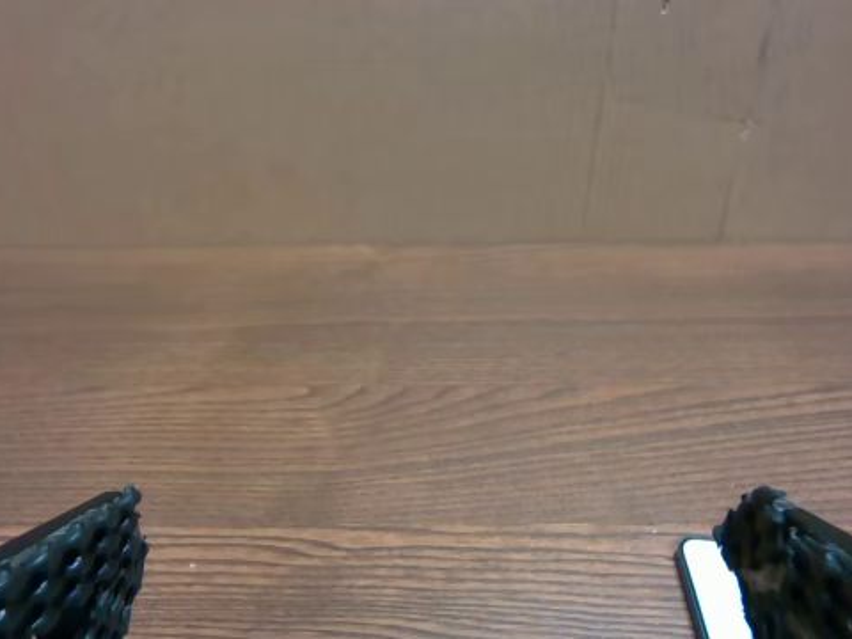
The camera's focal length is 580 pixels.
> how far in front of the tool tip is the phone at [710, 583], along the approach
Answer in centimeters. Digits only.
11.4
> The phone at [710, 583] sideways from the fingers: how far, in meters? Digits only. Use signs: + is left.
-0.136
